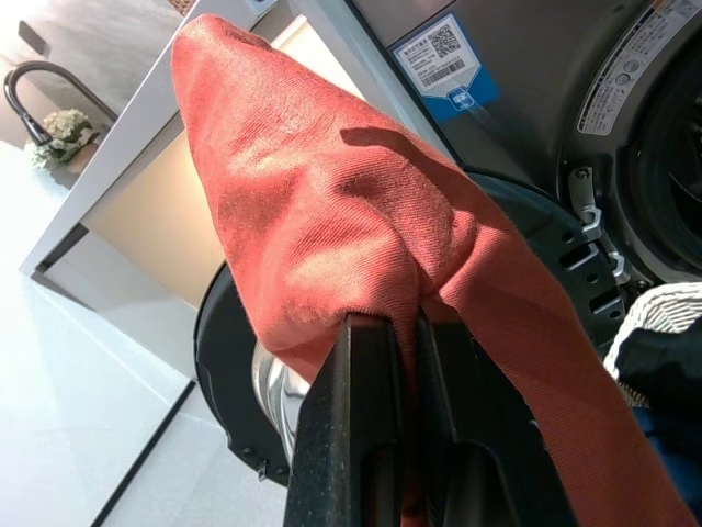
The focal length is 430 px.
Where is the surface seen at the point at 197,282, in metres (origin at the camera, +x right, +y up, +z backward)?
(-0.313, -0.025, -0.875)

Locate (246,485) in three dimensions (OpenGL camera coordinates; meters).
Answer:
(-0.287, -0.586, -1.165)

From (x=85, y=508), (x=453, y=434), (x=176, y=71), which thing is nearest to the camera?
(x=453, y=434)

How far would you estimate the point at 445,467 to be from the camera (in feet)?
0.217

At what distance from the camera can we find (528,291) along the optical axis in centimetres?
10.3

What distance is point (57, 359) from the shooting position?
1456 millimetres

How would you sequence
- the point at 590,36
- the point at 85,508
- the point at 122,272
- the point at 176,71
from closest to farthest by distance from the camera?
1. the point at 176,71
2. the point at 590,36
3. the point at 122,272
4. the point at 85,508

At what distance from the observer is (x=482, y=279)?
10.0 centimetres

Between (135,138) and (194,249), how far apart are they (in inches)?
10.85

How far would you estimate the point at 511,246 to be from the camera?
0.104m

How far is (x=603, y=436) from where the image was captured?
9.8 cm

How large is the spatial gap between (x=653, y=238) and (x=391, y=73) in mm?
283

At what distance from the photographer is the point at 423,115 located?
379 millimetres

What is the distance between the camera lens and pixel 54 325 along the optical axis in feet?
4.785

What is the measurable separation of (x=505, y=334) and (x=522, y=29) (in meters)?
0.280

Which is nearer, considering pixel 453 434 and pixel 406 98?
pixel 453 434

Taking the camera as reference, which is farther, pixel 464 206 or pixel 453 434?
pixel 464 206

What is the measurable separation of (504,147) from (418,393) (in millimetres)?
339

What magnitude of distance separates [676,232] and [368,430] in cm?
43.2

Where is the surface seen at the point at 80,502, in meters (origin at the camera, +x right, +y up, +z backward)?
(-0.951, -0.812, -1.490)

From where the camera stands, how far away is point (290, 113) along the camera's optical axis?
0.107m

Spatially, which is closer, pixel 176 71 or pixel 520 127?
pixel 176 71

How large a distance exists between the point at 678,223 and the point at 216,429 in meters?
1.427
